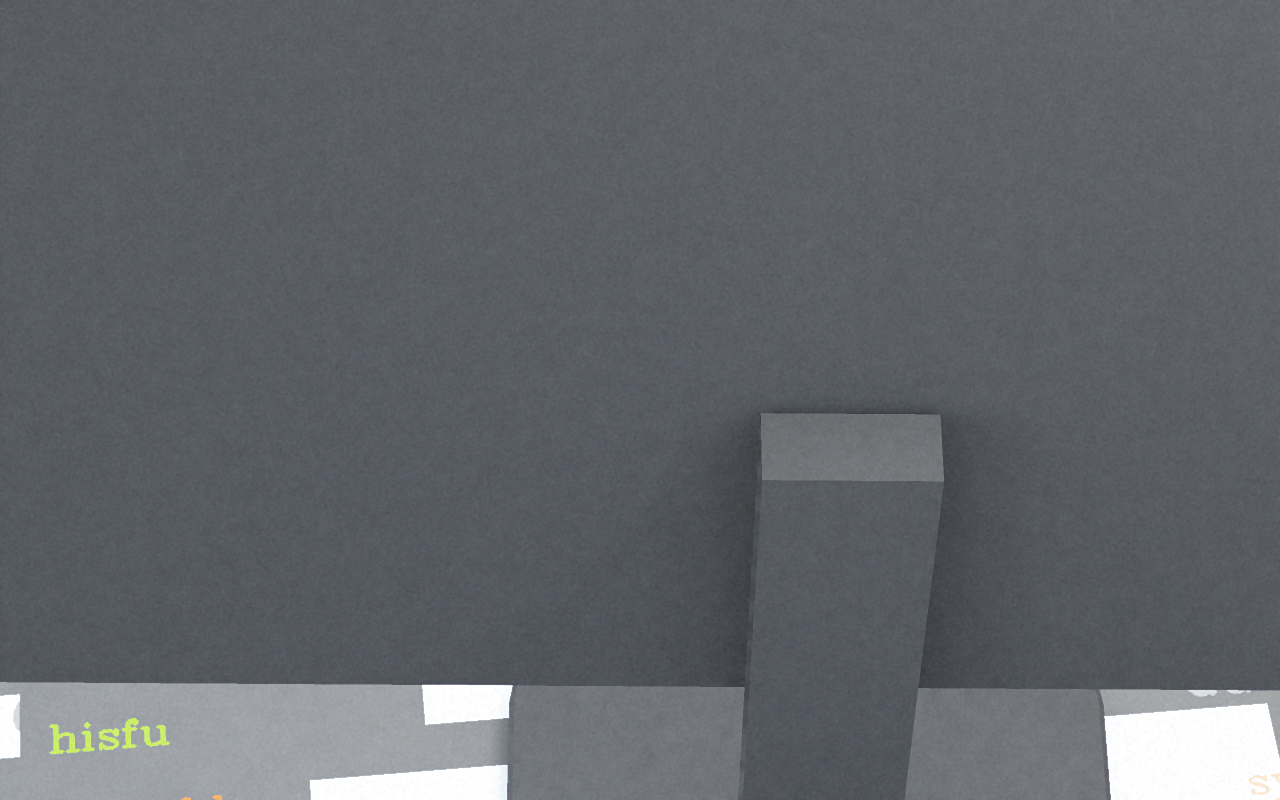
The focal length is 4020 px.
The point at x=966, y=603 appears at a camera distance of 1.3 meters.
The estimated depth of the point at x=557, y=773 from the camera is 1.5 meters.
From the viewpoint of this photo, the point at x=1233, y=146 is 1.1 meters away.
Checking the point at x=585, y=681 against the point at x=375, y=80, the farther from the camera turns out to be the point at x=585, y=681.
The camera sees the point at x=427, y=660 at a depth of 1.3 meters.
